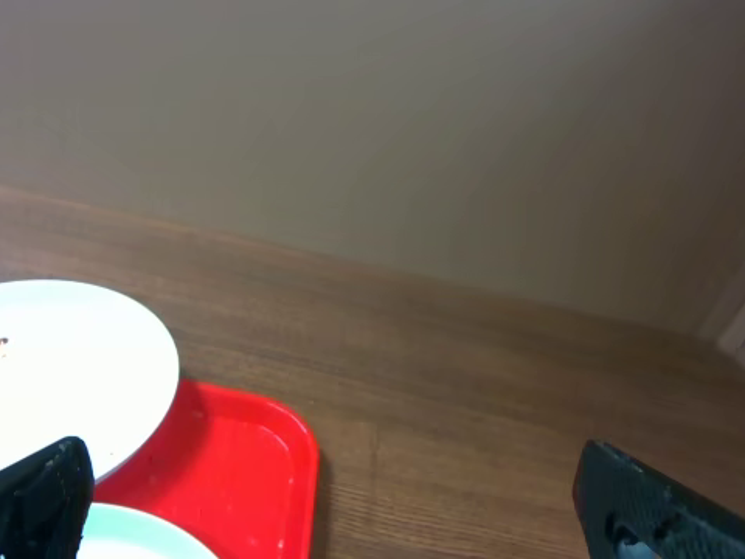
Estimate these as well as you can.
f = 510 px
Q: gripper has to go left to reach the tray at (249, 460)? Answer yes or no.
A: Yes
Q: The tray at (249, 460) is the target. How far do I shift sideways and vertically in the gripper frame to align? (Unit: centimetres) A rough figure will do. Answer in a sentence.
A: The alignment correction needed for the tray at (249, 460) in gripper coordinates is 6 cm to the left and 17 cm down.
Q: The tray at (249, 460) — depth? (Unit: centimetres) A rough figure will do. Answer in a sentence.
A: Seen from the camera, the tray at (249, 460) lies at a depth of 32 cm.
